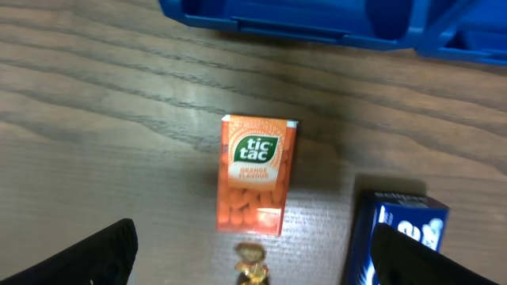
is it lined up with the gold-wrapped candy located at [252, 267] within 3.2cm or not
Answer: No.
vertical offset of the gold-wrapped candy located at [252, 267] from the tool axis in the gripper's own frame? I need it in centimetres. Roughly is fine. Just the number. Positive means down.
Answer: 6
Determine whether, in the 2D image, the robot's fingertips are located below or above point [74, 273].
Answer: Above.
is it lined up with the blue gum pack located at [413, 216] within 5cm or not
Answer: No.
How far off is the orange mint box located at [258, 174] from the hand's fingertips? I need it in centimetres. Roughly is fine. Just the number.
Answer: 4
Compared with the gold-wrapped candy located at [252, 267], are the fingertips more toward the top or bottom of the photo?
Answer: Top.
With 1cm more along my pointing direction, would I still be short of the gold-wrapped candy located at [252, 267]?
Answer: Yes.
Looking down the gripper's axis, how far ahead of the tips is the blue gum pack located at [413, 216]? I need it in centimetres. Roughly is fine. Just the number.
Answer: 3
